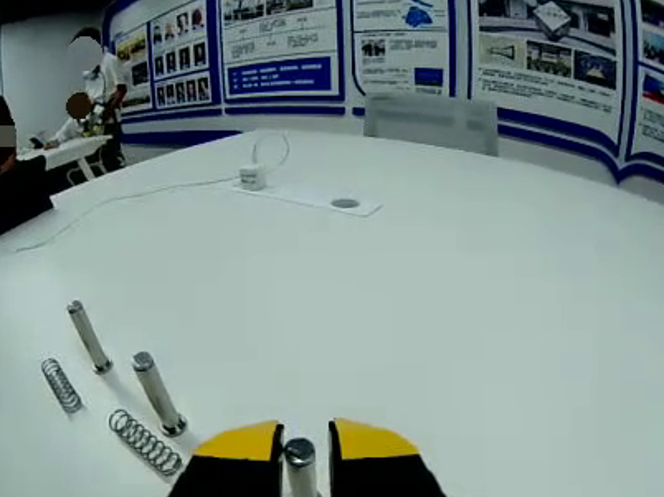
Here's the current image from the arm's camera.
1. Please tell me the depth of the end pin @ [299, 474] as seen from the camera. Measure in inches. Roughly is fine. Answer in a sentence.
Along the camera's viewing axis, the end pin @ [299, 474] is 4 inches out.
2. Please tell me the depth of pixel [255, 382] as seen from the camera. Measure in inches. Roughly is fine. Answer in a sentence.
Along the camera's viewing axis, pixel [255, 382] is 8 inches out.
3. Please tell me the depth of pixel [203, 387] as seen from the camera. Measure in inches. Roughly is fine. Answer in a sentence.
Along the camera's viewing axis, pixel [203, 387] is 8 inches out.
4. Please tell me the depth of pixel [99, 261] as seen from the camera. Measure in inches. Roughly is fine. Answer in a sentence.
Along the camera's viewing axis, pixel [99, 261] is 14 inches out.
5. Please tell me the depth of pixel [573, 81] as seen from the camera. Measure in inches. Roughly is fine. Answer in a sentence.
Along the camera's viewing axis, pixel [573, 81] is 56 inches out.
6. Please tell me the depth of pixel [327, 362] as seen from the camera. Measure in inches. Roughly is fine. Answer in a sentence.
Along the camera's viewing axis, pixel [327, 362] is 9 inches out.
